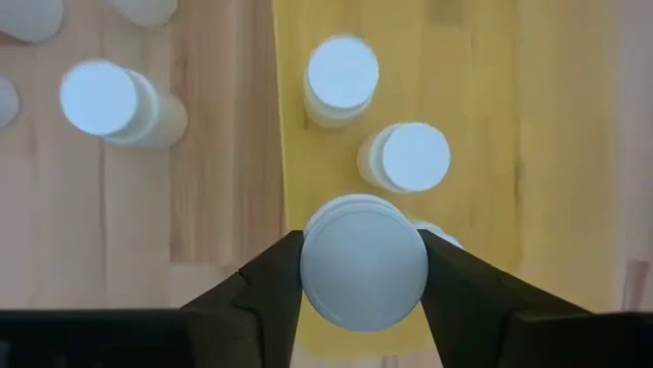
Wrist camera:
larger camera distance the surface at (281, 231) or the bottle near (364, 268) - the surface at (281, 231)
depth separation the surface at (522, 294) to the surface at (597, 20) - 18.8 cm
the surface at (131, 151) or the surface at (274, 297) farther away - the surface at (131, 151)
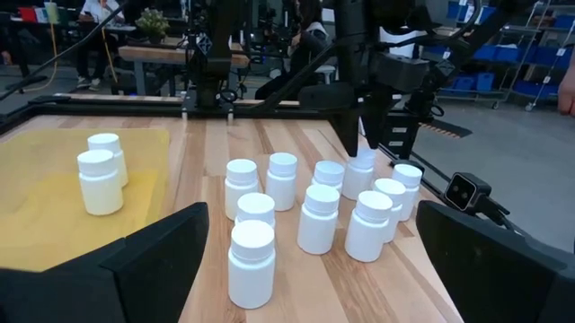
larger camera distance the surface at (351, 39) or the bottles near (320, 215) - the surface at (351, 39)
depth separation the surface at (87, 182) to the surface at (98, 54) - 307.1 cm
the surface at (356, 159) or the surface at (473, 151) farther away - the surface at (473, 151)
